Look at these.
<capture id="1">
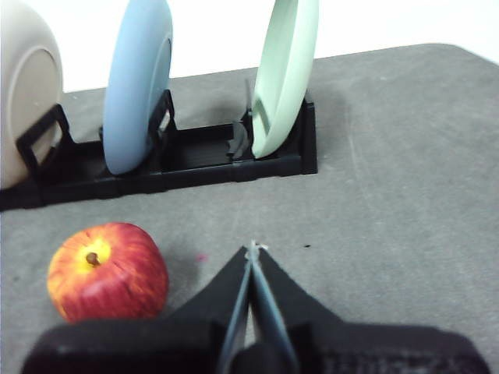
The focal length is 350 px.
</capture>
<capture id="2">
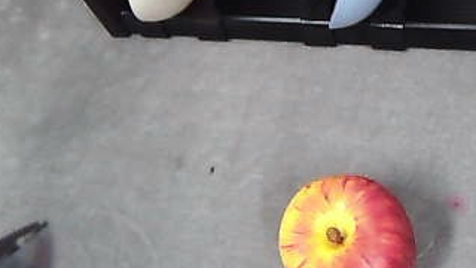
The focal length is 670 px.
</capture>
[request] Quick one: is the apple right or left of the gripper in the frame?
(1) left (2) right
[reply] 2
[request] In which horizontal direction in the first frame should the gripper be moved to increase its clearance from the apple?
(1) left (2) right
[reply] 2
